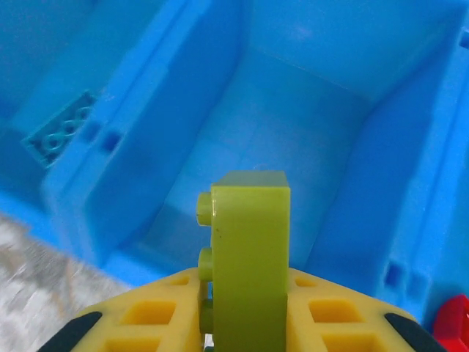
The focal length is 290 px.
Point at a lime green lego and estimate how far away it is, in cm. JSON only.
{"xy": [245, 208], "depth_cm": 6.9}
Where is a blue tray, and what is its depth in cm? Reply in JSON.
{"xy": [338, 93], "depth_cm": 26.6}
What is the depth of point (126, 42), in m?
0.268
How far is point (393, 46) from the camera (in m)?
0.205
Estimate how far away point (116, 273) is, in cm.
17.4
